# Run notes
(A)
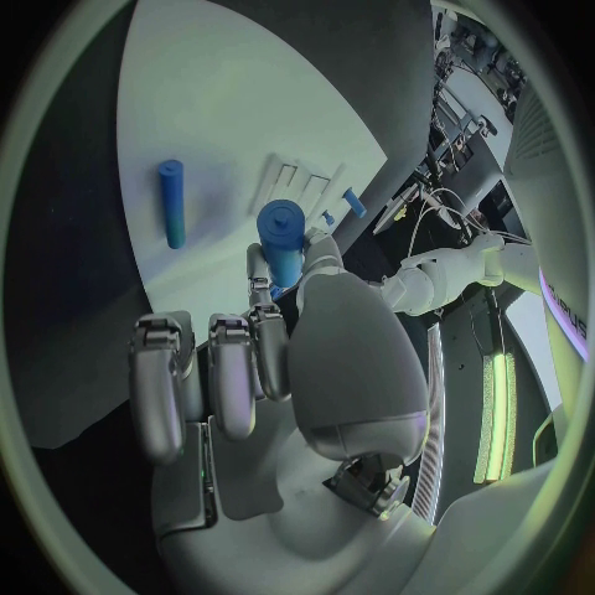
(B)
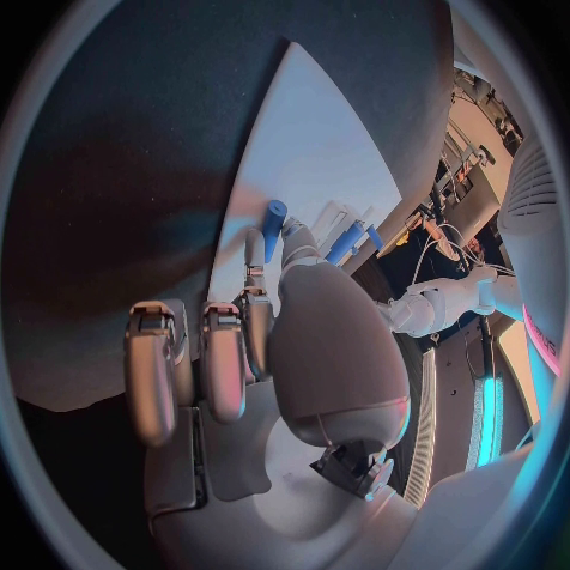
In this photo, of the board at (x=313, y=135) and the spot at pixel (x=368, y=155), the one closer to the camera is the board at (x=313, y=135).
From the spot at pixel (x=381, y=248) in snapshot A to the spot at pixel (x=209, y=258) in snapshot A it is 2795 mm.
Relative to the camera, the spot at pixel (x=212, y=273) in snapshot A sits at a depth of 185 mm.
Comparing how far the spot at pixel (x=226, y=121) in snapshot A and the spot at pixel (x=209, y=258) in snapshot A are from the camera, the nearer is the spot at pixel (x=226, y=121) in snapshot A.
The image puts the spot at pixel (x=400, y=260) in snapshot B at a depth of 2239 mm.
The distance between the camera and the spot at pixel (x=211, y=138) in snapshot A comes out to 77 mm.
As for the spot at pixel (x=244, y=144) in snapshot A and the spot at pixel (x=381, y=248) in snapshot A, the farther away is the spot at pixel (x=381, y=248) in snapshot A.
